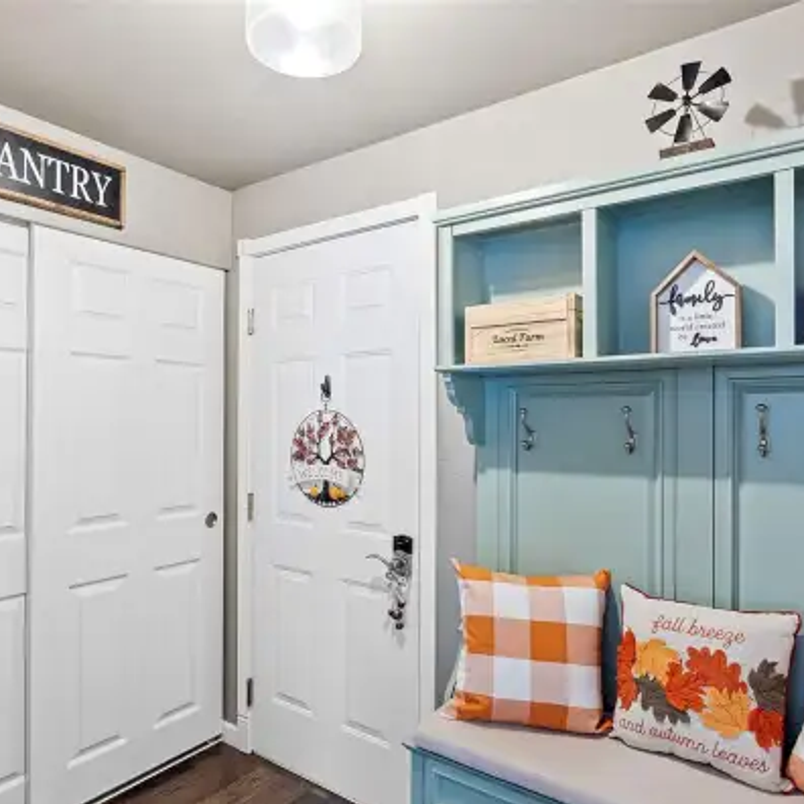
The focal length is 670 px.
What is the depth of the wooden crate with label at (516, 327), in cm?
176.1
